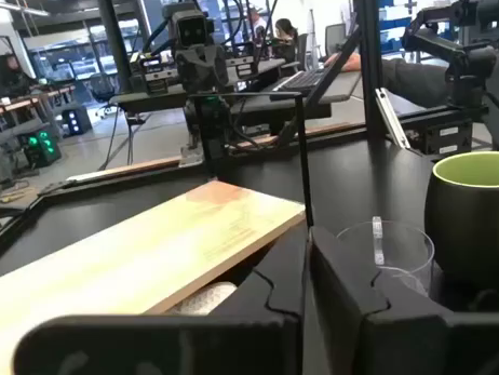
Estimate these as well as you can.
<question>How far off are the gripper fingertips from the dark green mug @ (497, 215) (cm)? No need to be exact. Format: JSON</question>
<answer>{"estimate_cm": 23}</answer>
